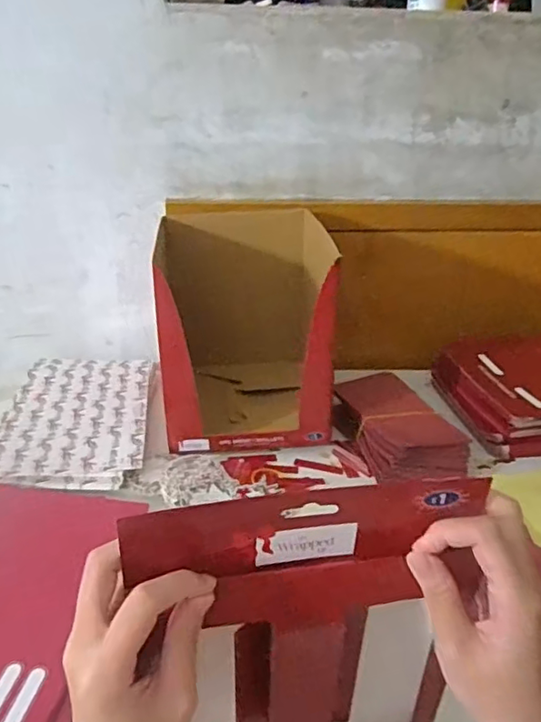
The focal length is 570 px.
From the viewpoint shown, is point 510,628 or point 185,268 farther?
point 185,268

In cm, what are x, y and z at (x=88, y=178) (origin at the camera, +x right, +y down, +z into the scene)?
(-25.5, -25.6, 78.4)

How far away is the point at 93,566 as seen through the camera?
0.279 meters

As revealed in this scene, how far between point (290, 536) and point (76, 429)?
471 millimetres

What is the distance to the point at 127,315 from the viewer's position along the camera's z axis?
0.887 metres

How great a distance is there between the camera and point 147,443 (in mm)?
707

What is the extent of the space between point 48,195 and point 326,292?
17.12 inches

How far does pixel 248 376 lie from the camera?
2.865 feet

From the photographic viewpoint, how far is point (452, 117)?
817 millimetres

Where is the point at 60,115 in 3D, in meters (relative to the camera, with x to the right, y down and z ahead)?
(-0.278, -0.325, 0.735)

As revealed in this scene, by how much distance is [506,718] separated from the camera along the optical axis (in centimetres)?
29.1

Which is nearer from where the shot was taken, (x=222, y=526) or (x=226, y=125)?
(x=222, y=526)

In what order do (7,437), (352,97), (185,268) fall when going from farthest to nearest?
1. (185,268)
2. (352,97)
3. (7,437)

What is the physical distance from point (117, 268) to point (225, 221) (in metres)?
0.181

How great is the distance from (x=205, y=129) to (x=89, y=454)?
0.452 m

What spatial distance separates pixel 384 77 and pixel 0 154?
0.525m

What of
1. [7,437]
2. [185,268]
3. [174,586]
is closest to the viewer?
[174,586]

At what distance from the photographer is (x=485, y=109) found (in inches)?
32.02

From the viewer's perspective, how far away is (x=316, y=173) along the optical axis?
79.2 cm

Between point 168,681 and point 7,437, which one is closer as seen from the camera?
point 168,681

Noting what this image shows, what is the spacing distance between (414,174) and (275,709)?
704 mm

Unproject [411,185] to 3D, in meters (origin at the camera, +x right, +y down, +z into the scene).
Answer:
(0.202, -0.255, 0.830)

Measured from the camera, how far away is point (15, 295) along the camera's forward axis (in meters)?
0.840
